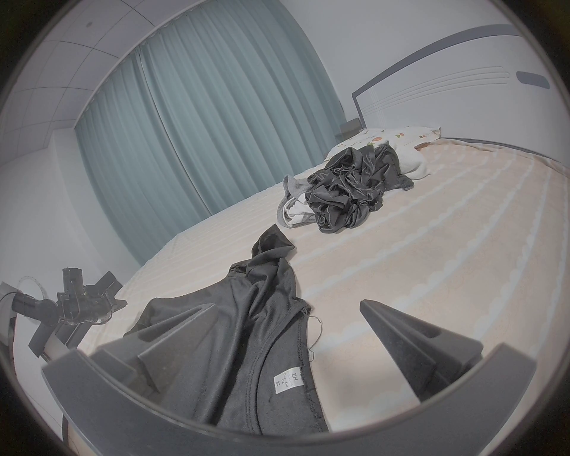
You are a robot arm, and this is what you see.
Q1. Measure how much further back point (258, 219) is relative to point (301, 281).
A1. 0.359 m.

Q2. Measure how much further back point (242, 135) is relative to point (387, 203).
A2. 0.995 m.

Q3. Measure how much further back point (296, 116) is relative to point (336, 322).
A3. 1.122 m.

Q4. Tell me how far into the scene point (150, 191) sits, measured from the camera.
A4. 1.425 m.

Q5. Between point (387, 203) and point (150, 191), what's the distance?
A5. 2.151 m.

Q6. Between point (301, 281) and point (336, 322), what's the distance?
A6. 0.086 m.

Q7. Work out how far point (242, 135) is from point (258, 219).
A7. 1.151 m.

